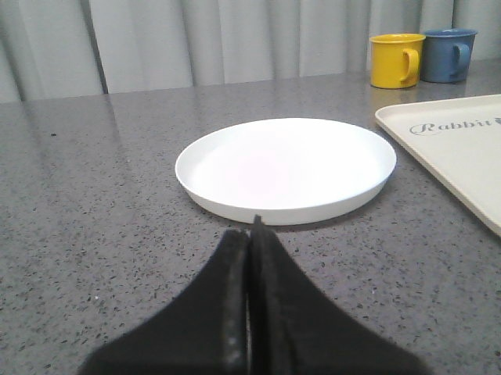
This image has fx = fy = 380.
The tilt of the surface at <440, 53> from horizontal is 84°.
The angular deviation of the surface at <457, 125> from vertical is 88°.
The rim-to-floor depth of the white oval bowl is 2 cm.
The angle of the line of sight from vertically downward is 62°.
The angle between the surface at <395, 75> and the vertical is 4°.
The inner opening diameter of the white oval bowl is 19 cm.
